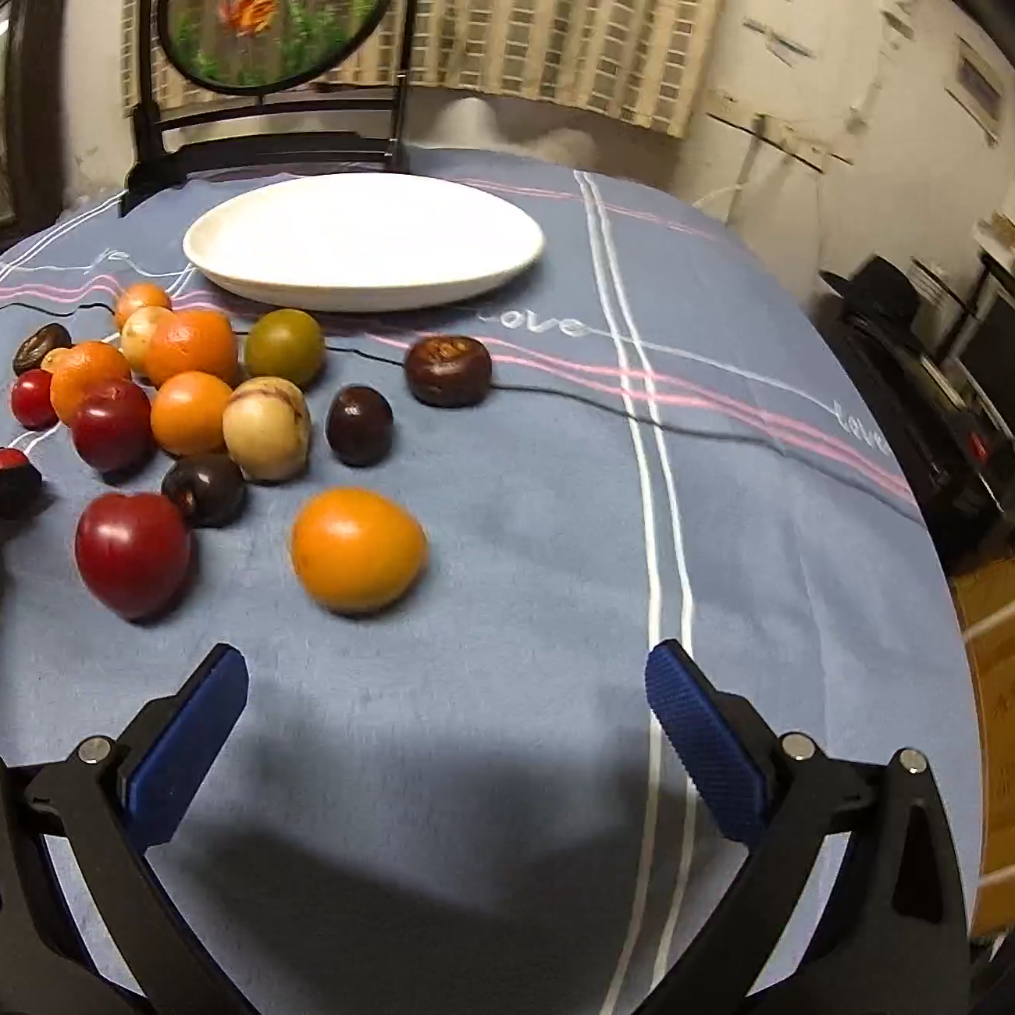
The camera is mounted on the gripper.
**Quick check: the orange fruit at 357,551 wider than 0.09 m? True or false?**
false

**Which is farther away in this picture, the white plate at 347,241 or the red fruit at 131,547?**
the white plate

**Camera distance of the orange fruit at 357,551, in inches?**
5.2 in

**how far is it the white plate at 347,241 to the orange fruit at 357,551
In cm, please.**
29.0 cm

